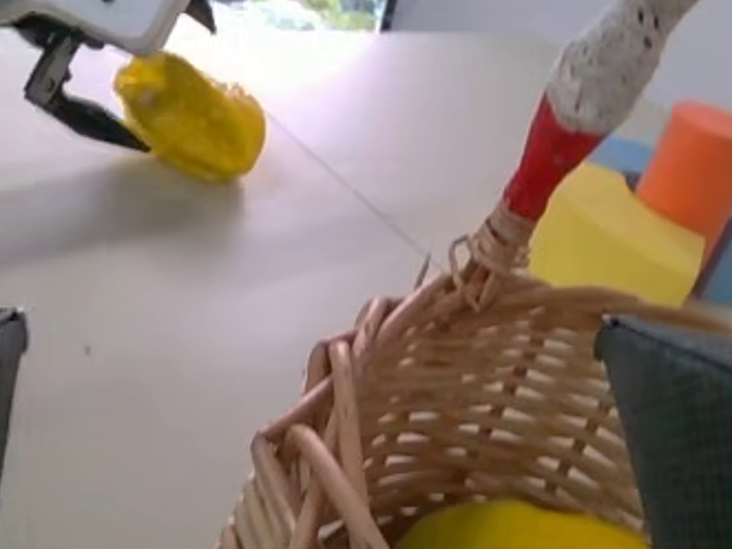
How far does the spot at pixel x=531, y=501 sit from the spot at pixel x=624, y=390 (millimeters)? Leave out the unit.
190
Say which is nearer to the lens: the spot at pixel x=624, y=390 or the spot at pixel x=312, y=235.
spot at pixel x=624, y=390
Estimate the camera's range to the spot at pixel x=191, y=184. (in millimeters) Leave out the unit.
472
